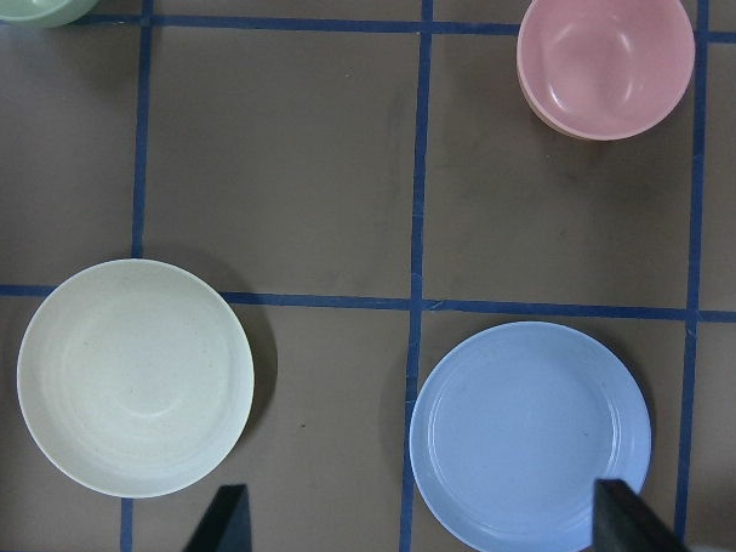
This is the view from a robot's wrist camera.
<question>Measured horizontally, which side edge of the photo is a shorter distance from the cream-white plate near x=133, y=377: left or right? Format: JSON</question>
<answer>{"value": "left"}</answer>
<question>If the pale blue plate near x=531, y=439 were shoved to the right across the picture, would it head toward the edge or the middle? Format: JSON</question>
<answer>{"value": "the edge"}</answer>
